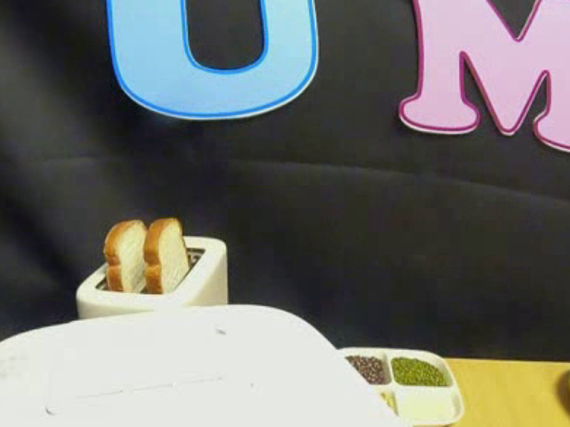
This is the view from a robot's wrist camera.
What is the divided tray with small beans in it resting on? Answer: The divided tray is resting on a light wooden surface.
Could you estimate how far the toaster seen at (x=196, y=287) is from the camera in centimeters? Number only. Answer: 45
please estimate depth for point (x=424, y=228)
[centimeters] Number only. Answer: 64
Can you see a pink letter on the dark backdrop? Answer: Yes, there is a pink letter on the dark backdrop.
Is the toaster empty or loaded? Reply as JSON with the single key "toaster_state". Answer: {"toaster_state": "loaded"}
